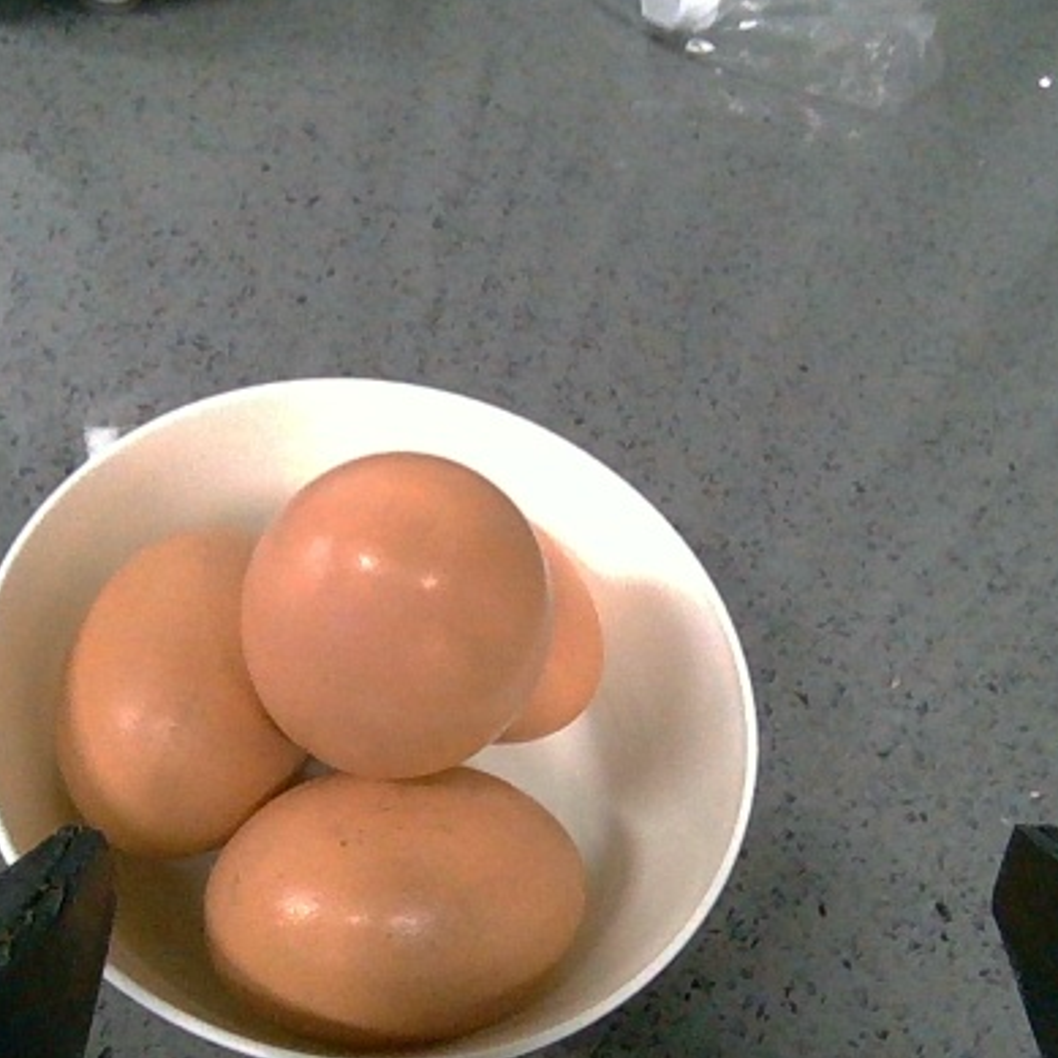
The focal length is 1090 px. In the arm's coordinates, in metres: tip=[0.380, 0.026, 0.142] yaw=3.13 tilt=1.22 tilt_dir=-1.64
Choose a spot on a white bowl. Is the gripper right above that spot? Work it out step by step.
White bowl: pixel (648, 779)
Spot straight below the gripper: (447, 1030)
Gap right in the picture ≈ 0.035 m
Gap up in the picture ≈ 0.048 m
Picture right, in the arm's axes = (cos(yaw), sin(yaw)) = (cos(3.13), sin(3.13)) = (-1.000, 0.012)
Picture up, in the arm's axes = (-sin(yaw), cos(yaw)) = (-0.012, -1.000)
Move = gap right · picture right + gap up · picture up = 0.035 · (-1.000, 0.012) + 0.048 · (-0.012, -1.000) = (-0.036, -0.048) m
New position = tip + move = (0.380, 0.026) + (-0.036, -0.048) = (0.344, -0.022) m
Length of the move = √((-0.036)² + (-0.048)²) = 0.060 m
Lined up (within 0.02 m)? 0.060 ≥ 0.02, so no
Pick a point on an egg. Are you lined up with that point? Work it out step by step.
Egg: pixel (382, 912)
Spot straight below the gripper: (447, 1030)
Gap right in the picture ≈ -0.009 m
Gap up in the picture ≈ 0.013 m
Picture right, in the arm's axes = (cos(yaw), sin(yaw)) = (cos(3.13), sin(3.13)) = (-1.000, 0.012)
Picture up, in the arm's axes = (-sin(yaw), cos(yaw)) = (-0.012, -1.000)
Move = gap right · picture right + gap up · picture up = -0.009 · (-1.000, 0.012) + 0.013 · (-0.012, -1.000) = (0.009, -0.013) m
New position = tip + move = (0.380, 0.026) + (0.009, -0.013) = (0.389, 0.013) m
Length of the move = √(0.009² + (-0.013)²) = 0.016 m
Lined up (within 0.02 m)? 0.016 < 0.02, so yes
